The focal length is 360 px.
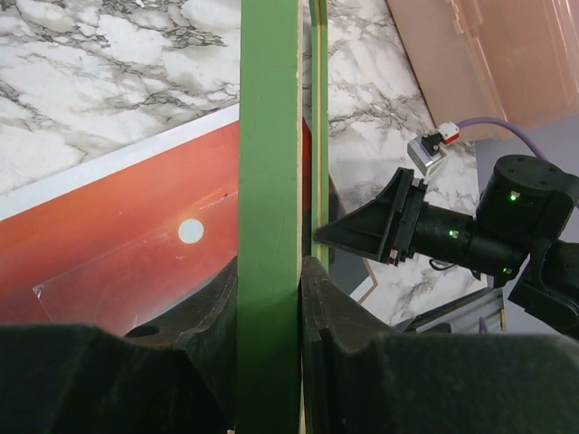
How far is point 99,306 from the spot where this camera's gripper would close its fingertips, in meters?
0.228

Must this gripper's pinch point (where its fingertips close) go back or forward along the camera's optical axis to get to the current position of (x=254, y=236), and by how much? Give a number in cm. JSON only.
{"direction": "back", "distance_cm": 3.6}

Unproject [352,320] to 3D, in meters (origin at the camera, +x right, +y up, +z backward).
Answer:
(0.014, -0.023, -0.081)

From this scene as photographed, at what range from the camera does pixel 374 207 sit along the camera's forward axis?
38.2 cm

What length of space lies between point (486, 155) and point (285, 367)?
76.2 cm

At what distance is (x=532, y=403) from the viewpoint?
1.17 inches

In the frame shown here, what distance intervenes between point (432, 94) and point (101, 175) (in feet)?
1.732

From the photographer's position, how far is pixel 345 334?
7.1 cm

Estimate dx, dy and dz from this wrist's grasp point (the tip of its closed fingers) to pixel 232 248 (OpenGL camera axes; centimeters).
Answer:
(-5.7, -1.0, -23.3)

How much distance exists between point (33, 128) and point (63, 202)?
6.3cm

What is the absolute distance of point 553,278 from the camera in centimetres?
31.9

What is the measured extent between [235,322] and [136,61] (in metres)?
0.319

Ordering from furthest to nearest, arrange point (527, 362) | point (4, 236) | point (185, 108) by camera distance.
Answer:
point (185, 108) → point (4, 236) → point (527, 362)

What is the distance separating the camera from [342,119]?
49.6 cm

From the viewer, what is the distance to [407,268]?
1.861ft

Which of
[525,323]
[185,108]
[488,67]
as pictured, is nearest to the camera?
[185,108]

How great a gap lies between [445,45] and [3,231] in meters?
0.591

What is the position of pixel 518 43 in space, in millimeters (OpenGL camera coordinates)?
(309, 242, -477)

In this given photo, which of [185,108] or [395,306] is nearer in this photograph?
[185,108]

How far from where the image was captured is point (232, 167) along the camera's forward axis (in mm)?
386

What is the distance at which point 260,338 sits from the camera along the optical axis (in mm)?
109

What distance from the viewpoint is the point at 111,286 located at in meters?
0.309

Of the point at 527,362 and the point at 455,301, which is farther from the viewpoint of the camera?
the point at 455,301

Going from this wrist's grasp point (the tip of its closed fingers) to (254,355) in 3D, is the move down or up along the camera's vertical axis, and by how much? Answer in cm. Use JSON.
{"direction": "down", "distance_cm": 2.2}

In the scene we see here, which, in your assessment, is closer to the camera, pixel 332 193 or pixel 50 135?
pixel 50 135

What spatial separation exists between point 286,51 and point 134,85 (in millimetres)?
271

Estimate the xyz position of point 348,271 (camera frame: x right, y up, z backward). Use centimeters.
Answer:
(7.8, -6.9, -48.4)
